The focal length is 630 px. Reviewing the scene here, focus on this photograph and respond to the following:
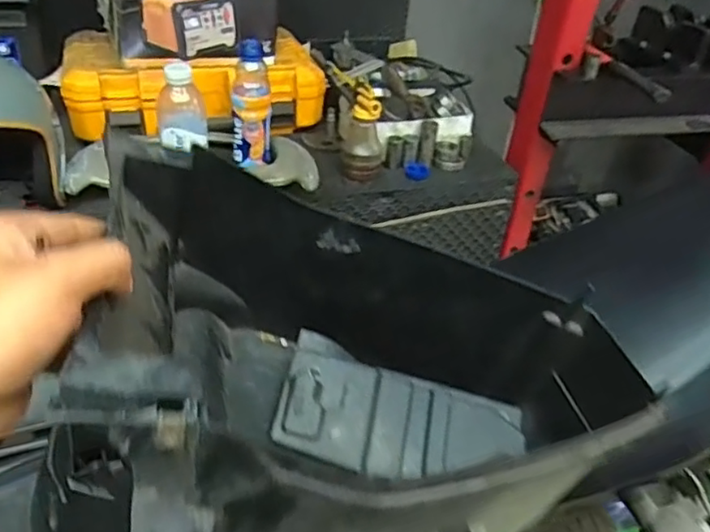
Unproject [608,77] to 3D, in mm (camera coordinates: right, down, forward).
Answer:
(471, -352, 1207)

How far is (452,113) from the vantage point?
1186 mm

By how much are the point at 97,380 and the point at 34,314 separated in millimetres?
38

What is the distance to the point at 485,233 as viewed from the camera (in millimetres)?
1179

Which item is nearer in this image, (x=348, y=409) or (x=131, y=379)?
(x=131, y=379)

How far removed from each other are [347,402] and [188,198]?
209 millimetres

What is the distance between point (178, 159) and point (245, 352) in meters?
0.198

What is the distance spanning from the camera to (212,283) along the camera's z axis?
539 millimetres

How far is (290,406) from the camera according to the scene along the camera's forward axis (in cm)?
50.4

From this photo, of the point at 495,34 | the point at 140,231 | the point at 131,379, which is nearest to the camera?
the point at 131,379

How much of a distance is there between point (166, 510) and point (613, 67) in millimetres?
1174

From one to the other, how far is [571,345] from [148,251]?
368 mm

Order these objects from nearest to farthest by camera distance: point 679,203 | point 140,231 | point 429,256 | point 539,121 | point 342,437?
point 140,231 < point 342,437 < point 429,256 < point 679,203 < point 539,121

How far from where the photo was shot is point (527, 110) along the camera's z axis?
1.319 meters

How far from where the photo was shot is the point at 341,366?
541 mm

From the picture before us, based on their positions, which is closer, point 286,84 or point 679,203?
point 679,203

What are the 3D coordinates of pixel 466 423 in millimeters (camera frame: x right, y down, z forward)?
(95, 135, 548)

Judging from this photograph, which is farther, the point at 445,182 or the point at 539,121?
the point at 539,121

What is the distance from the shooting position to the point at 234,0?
1.090 metres

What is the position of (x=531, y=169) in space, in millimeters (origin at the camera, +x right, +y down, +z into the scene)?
(367, -201, 1343)

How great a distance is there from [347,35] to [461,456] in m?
1.151

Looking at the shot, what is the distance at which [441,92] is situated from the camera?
1209mm

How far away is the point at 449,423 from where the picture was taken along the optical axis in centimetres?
54.2
